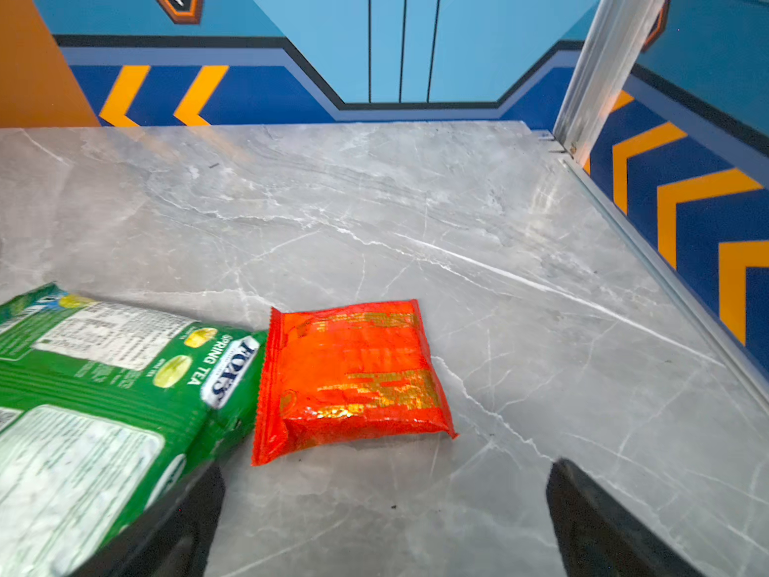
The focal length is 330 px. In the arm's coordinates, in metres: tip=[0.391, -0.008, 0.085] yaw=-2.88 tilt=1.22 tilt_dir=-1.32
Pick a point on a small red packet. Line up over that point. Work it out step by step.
Small red packet: pixel (352, 377)
Where the gripper would land: (382, 531)
Gap right in the image ≈ -0.016 m
Gap up in the image ≈ 0.058 m
Image right, in the arm's axes = (cos(yaw), sin(yaw)) = (cos(-2.88), sin(-2.88)) = (-0.966, -0.259)
Image up, in the arm's axes = (-sin(yaw), cos(yaw)) = (0.259, -0.966)
Move = gap right × image right + gap up × image up = -0.016 × (-0.966, -0.259) + 0.058 × (0.259, -0.966) = (0.030, -0.052) m
New position = tip + move = (0.391, -0.008) + (0.030, -0.052) = (0.421, -0.060) m
Distance to move = √(0.030² + (-0.052)²) = 0.060 m
Already lined up (within 0.02 m)? 0.060 ≥ 0.02, so no
